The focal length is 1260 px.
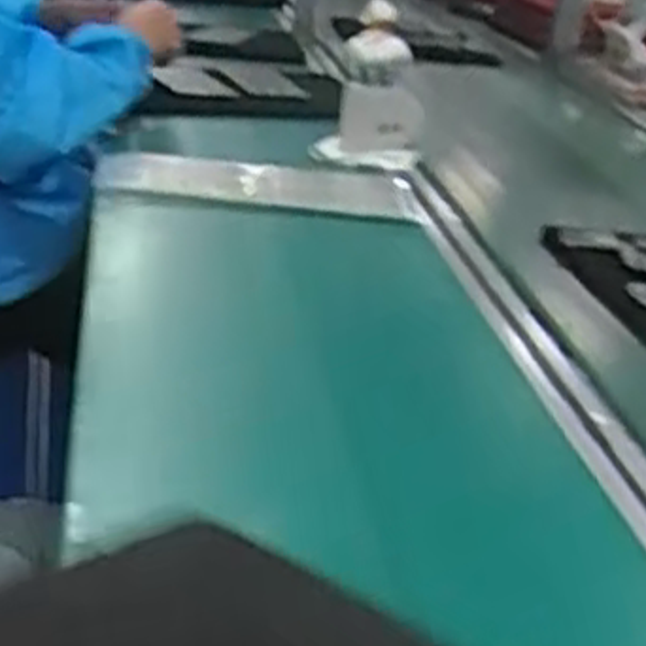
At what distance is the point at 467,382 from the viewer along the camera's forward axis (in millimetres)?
1483

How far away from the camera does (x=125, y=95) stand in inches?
47.12

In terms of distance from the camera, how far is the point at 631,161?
69.37 inches

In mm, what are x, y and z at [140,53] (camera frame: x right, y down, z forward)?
(-166, -243, 1158)

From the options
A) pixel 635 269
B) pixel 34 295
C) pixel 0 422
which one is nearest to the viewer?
pixel 635 269

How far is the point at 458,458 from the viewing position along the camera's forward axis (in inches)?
62.05

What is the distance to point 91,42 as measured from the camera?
120.2cm

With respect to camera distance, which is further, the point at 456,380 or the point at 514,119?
the point at 514,119

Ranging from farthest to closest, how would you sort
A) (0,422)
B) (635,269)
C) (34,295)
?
(0,422)
(34,295)
(635,269)

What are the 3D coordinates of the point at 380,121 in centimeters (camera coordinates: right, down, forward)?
(5.0, -17.6, 113.3)

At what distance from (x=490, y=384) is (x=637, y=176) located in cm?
47.9

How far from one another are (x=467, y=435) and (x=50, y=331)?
0.52 m

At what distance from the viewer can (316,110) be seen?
4.446 feet

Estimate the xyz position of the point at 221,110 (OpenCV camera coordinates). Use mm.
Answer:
(-108, -225, 1359)

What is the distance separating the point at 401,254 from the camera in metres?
1.27

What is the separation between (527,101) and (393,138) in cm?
57.8

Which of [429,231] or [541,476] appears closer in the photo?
[429,231]

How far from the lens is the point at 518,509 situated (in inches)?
60.73

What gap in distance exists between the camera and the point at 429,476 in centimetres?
160.3

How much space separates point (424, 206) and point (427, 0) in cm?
89.3

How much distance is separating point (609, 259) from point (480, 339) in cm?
41.0

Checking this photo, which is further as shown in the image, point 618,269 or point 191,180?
point 191,180
